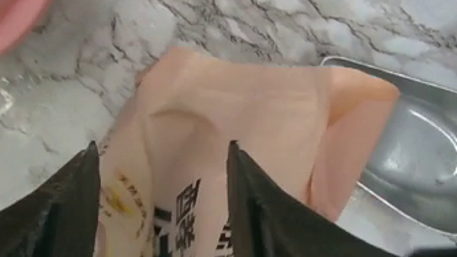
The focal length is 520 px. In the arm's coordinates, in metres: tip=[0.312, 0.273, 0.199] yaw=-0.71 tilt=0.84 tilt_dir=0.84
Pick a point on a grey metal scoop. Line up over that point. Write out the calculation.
Grey metal scoop: at (447, 164)
Spot straight below the gripper: (168, 112)
Gap right in the picture ~ 0.182 m
Gap up in the picture ~ -0.036 m
Picture right, in the arm's axes = (cos(yaw), sin(yaw)) = (cos(-0.71), sin(-0.71)) = (0.758, -0.652)
Picture up, in the arm's axes = (-sin(yaw), cos(yaw)) = (0.652, 0.758)
Move = gap right * picture right + gap up * picture up = 0.182 * (0.758, -0.652) + (-0.036) * (0.652, 0.758) = (0.114, -0.146) m
New position = tip + move = (0.312, 0.273) + (0.114, -0.146) = (0.426, 0.127) m
Distance to move = sqrt(0.114**2 + (-0.146)**2) = 0.185 m
Lined up to begin with (within 0.02 m)? 0.185 >= 0.02, so no
